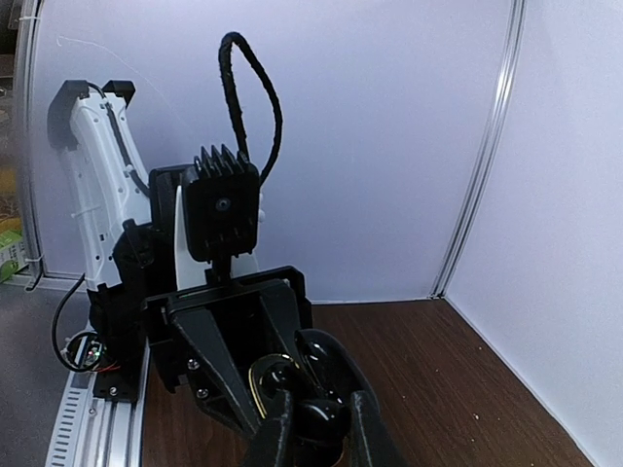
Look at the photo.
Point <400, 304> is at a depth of 30.5 in.
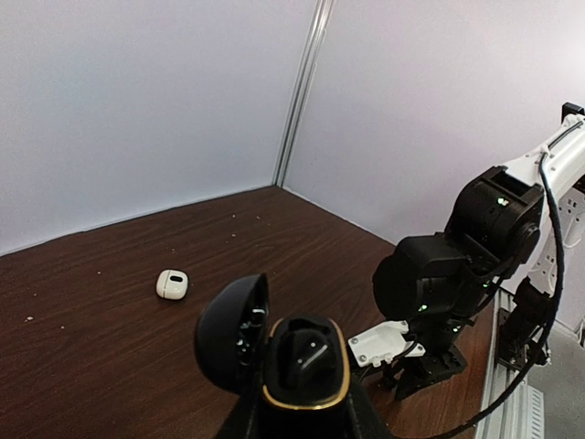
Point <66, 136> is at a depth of 16.0 in.
